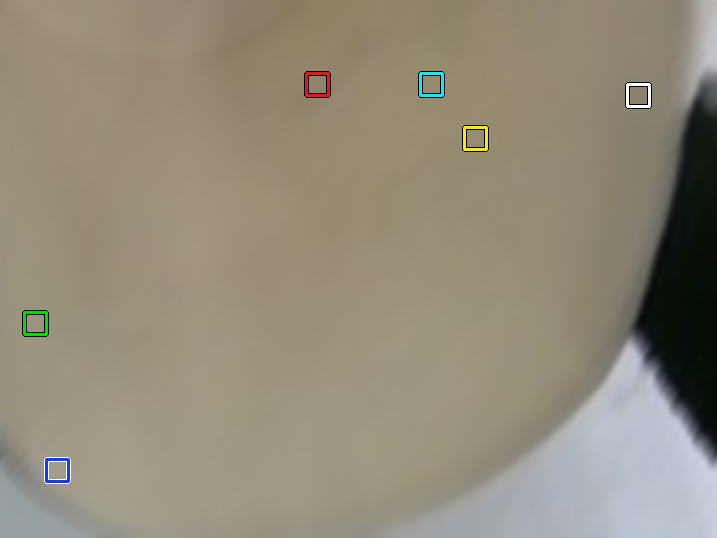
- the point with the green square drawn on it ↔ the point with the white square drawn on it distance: 5.6 cm
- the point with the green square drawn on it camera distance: 10.0 cm
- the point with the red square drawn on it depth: 15.0 cm
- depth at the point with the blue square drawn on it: 9.3 cm
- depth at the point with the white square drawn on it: 10.7 cm
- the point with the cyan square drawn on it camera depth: 13.4 cm
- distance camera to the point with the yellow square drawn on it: 12.6 cm
